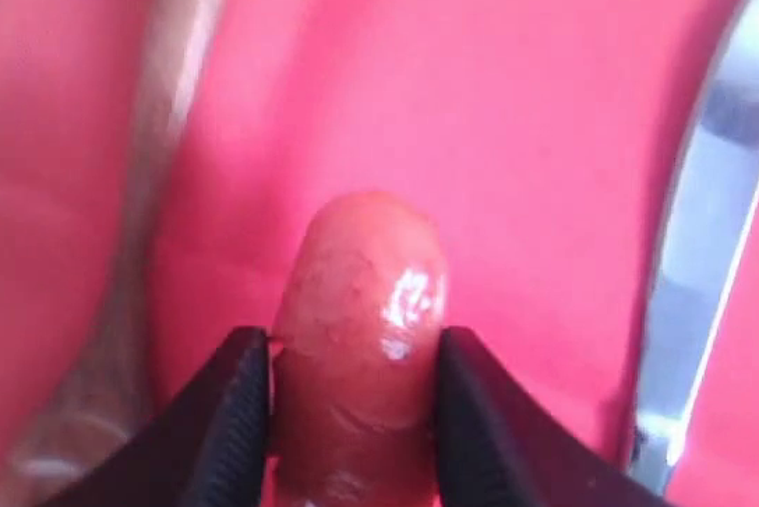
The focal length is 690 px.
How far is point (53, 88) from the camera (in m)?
0.152
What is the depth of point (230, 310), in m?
0.155
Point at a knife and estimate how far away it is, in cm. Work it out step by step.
Pixel: (727, 150)
Opposite edges: (667, 199), (749, 224)
Size in pixels = sqrt((749 - 667)^2 + (224 - 199)^2) = 86 px
Real size ≈ 1.8 cm
Distance from the camera = focal length * real size / size in pixels = 690 * 1.8 / 86 = 14.4 cm
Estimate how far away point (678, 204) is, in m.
0.146
